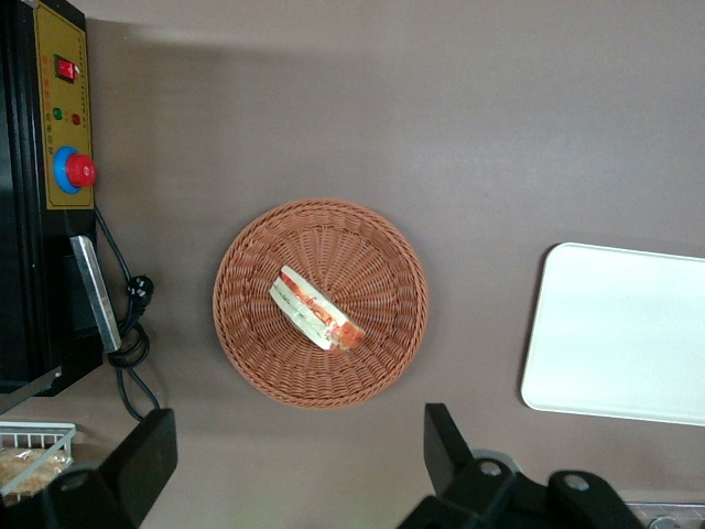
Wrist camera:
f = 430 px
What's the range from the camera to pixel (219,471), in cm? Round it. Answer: 67 centimetres
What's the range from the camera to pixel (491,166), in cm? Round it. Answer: 62 centimetres
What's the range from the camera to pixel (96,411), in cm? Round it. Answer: 66 centimetres
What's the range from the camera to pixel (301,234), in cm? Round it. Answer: 61 centimetres
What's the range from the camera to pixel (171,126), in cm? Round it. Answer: 60 centimetres
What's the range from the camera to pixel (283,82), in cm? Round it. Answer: 60 centimetres
